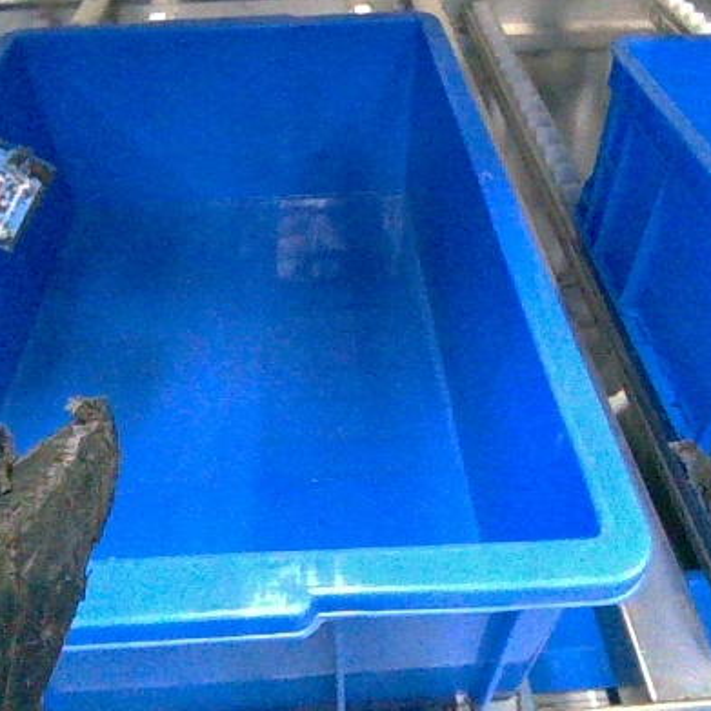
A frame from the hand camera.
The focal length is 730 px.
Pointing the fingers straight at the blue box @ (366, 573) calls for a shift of 2 mm left and 128 mm down.
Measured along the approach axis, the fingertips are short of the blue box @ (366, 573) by 79 mm.
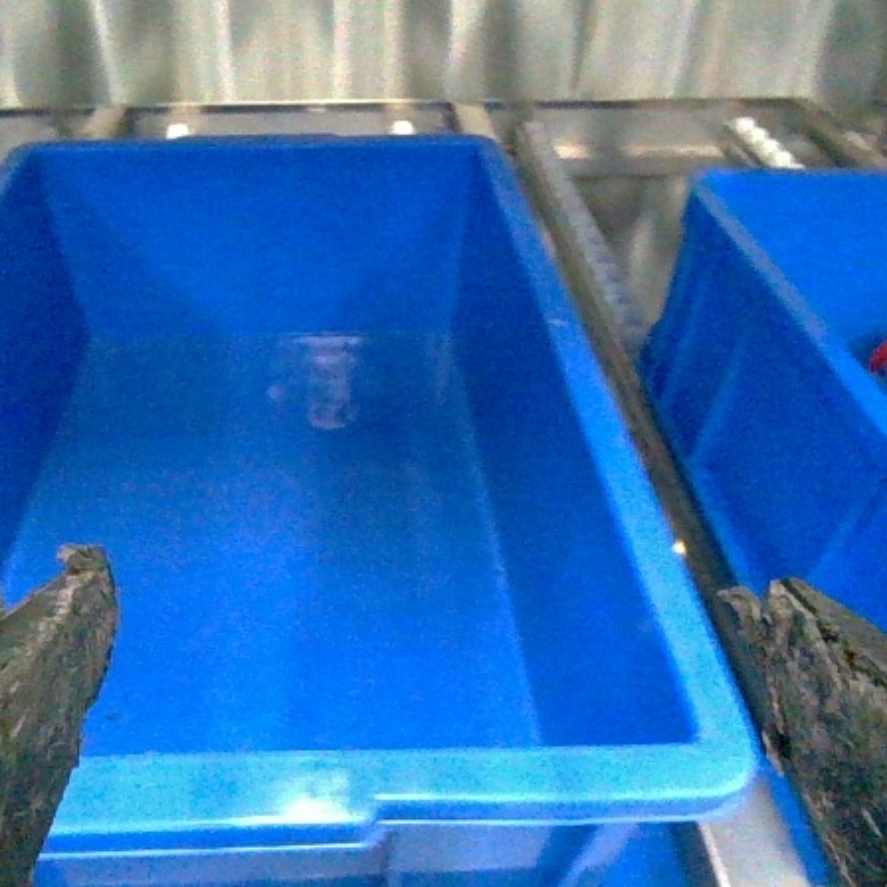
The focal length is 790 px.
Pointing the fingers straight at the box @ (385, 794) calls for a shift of 2 mm left and 133 mm down.
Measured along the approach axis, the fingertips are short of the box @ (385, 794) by 63 mm.
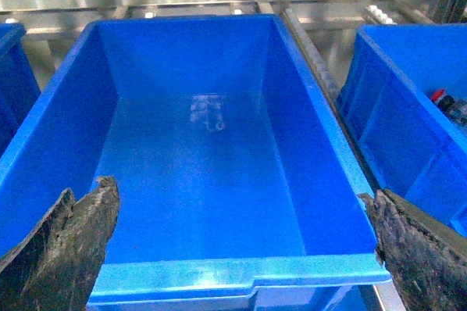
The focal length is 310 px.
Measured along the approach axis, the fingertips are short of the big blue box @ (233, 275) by 62 mm.
